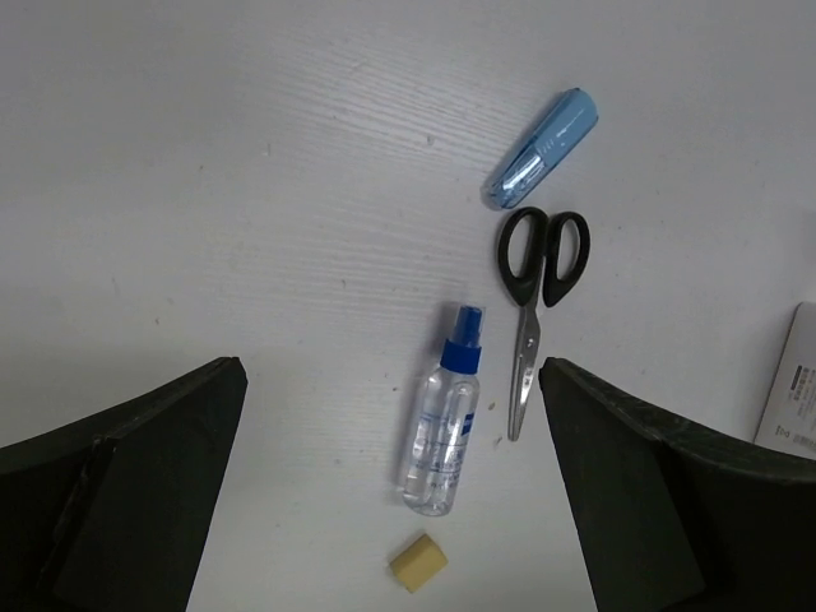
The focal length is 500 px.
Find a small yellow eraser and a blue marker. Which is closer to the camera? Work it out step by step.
Small yellow eraser: pixel (417, 564), depth ≈ 32.8 cm
Blue marker: pixel (570, 120), depth ≈ 29.3 cm
Depths: 29.3 < 32.8
Closer to the camera: blue marker
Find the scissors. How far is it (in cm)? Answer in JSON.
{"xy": [545, 228], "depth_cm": 30.9}
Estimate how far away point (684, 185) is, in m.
0.349
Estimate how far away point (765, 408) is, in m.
0.429
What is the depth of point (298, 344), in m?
0.280
